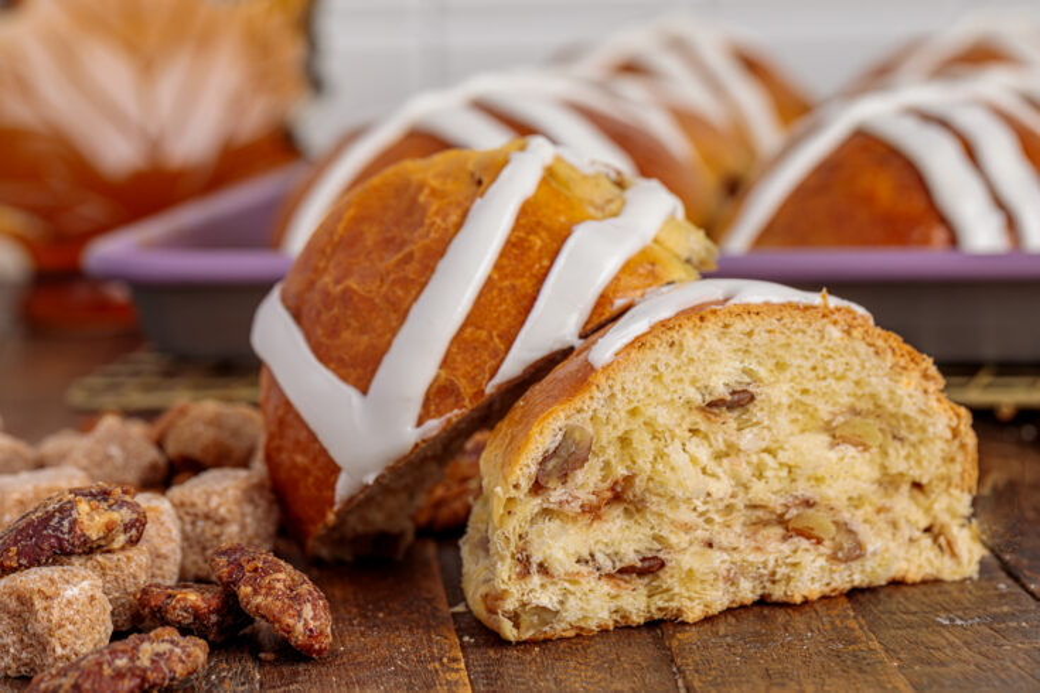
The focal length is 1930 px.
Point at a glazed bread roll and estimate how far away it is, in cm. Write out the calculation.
Pixel: (718, 467)
Edges: (471, 522), (968, 416)
Size in the image = √((968 - 471)² + (522 - 416)²) = 508 px
Physical size ≈ 10.5 cm
Depth = focal length × physical size / size in the image = 1930 × 10.5 / 508 = 39.9 cm
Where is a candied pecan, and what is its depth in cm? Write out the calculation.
Pixel: (276, 596)
Edges: (218, 549), (331, 642)
Size in the image = √((331 - 218)² + (642 - 549)²) = 146 px
Physical size ≈ 2.9 cm
Depth = focal length × physical size / size in the image = 1930 × 2.9 / 146 = 38.3 cm
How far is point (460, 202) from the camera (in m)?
0.417
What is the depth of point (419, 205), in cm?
41.9
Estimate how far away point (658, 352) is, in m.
0.391
